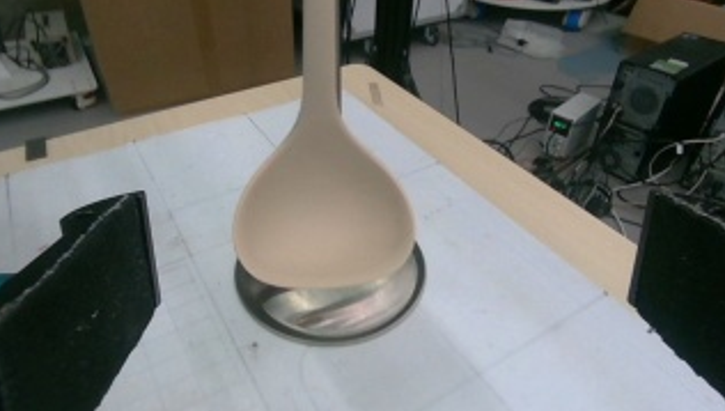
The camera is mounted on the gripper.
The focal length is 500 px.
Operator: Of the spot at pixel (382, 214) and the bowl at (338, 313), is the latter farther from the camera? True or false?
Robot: True.
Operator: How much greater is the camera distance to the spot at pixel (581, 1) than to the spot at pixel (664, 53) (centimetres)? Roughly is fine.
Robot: 113
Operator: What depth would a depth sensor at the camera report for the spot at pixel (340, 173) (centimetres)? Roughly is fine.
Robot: 25
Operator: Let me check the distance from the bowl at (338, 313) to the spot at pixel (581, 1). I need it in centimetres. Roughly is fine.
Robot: 280
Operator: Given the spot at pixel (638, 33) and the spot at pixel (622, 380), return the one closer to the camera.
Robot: spot at pixel (622, 380)
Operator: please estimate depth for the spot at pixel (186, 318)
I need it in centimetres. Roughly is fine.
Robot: 35
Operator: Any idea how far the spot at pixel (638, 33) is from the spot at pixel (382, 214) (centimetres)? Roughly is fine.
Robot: 256
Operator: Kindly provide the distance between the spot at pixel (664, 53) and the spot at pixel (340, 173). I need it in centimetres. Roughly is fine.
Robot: 161
